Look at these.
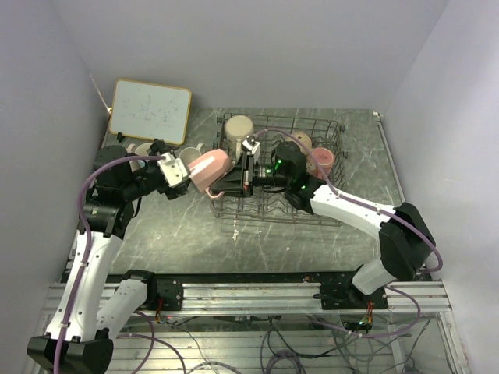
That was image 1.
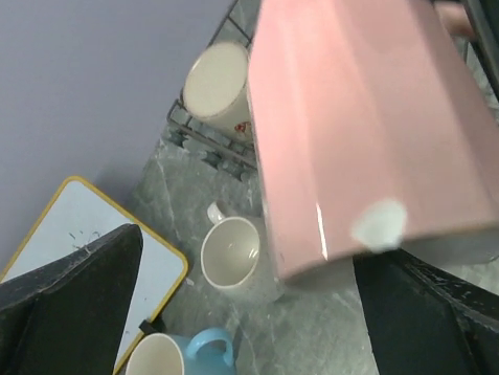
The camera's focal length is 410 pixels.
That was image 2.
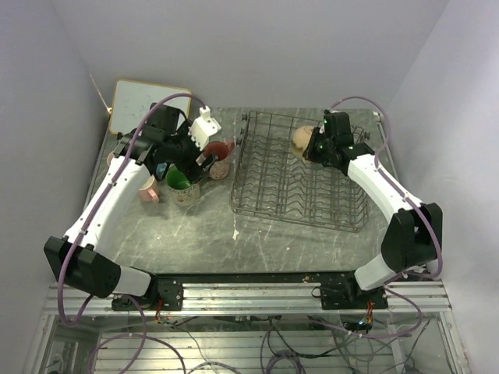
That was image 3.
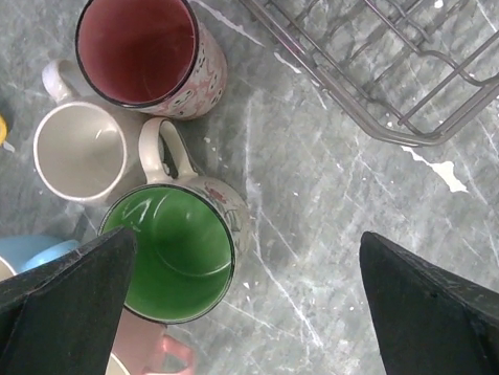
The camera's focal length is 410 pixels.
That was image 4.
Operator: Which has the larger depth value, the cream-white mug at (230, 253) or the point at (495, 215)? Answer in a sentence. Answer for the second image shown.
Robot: Of the cream-white mug at (230, 253) and the point at (495, 215), the more distant from the viewpoint is the cream-white mug at (230, 253).
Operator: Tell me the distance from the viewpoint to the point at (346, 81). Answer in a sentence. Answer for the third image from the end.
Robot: The estimated depth of the point at (346, 81) from the camera is 12.1 cm.
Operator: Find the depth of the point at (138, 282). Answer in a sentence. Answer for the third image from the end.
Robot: By my estimate, the point at (138, 282) is 54.7 cm from the camera.
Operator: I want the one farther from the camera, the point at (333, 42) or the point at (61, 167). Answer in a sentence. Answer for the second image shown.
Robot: Comparing the point at (333, 42) with the point at (61, 167), the object at greater depth is the point at (61, 167).
